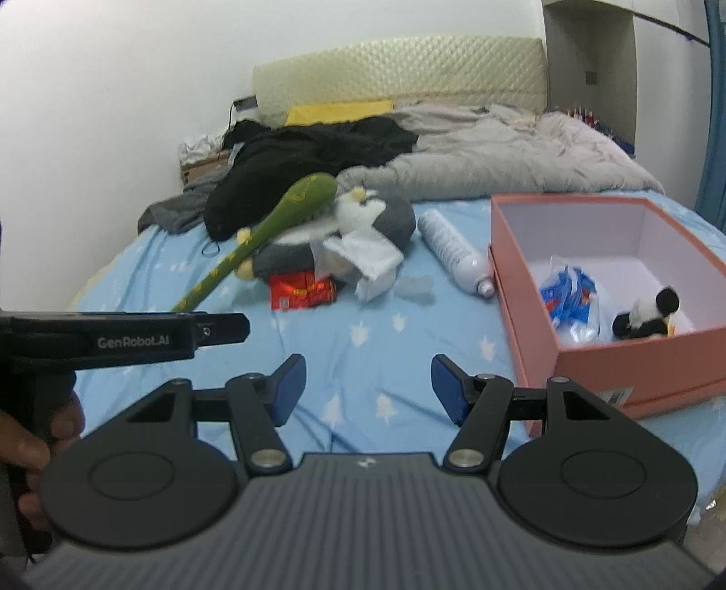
Please tell me the depth of the spot at pixel x=649, y=313 as seen from the camera.
27.7 cm

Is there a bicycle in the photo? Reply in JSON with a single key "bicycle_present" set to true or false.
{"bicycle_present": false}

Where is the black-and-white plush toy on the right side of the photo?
It is inside the open box, next to a plastic bag.

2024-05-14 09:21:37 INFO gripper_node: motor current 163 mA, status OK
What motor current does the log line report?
The log line reports a motor current of 163 mA.

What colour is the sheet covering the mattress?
Light blue with white stars

